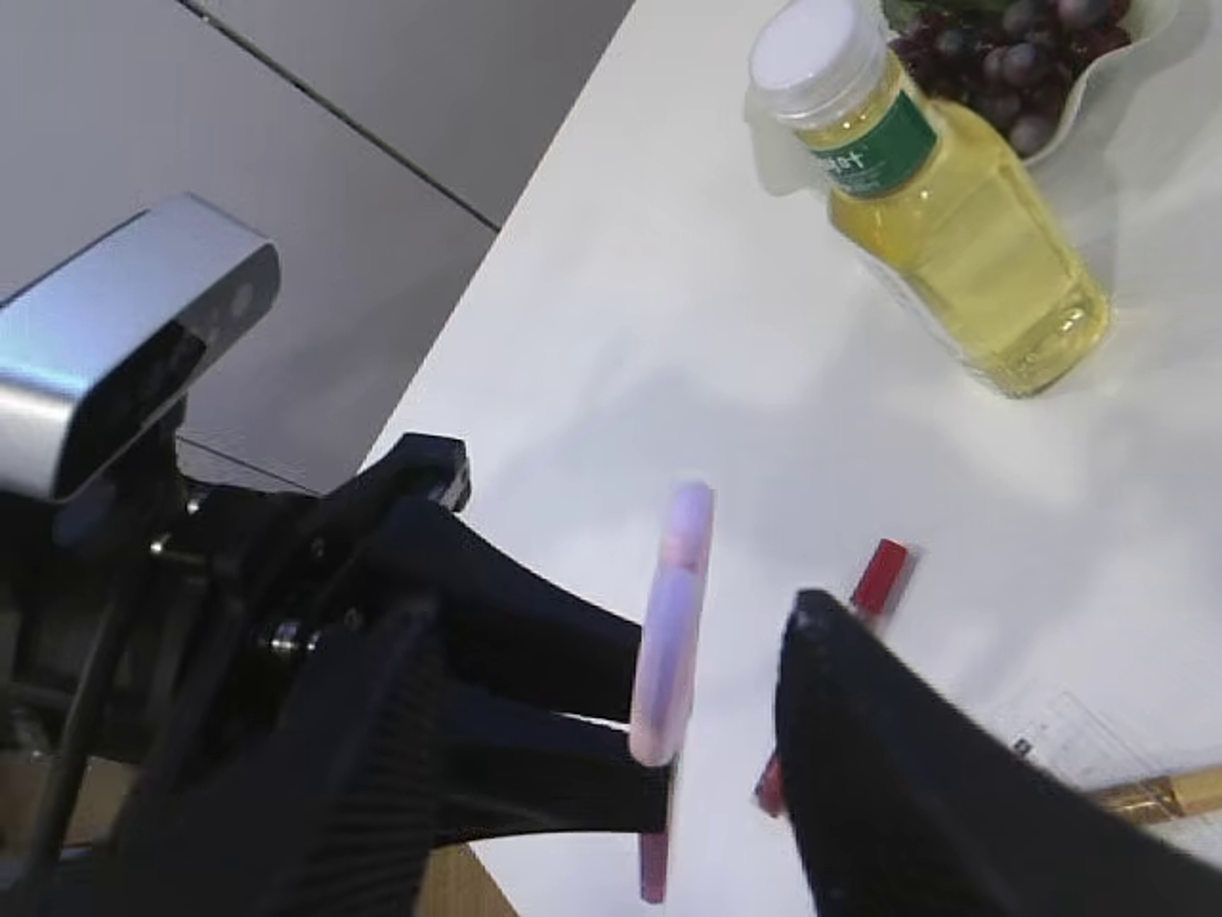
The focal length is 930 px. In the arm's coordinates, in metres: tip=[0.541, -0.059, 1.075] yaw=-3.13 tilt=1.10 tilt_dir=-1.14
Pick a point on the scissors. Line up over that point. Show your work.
Scissors: at (671, 614)
Spot straight below the gripper: (1134, 828)
Error right in the picture ≈ -0.008 m
Error up in the picture ≈ 0.010 m
Picture right, in the arm's axes = (cos(yaw), sin(yaw)) = (cos(-3.13), sin(-3.13)) = (-1.000, -0.012)
Picture up, in the arm's axes = (-sin(yaw), cos(yaw)) = (0.012, -1.000)
Move = error right · picture right + error up · picture up = -0.008 · (-1.000, -0.012) + 0.010 · (0.012, -1.000) = (0.008, -0.010) m
Goal = tip + move = (0.541, -0.059) + (0.008, -0.010) = (0.549, -0.069) m
Length of the move = √(0.008² + (-0.010)²) = 0.013 m
Lined up to begin with (within 0.02 m)? 0.013 < 0.02, so yes
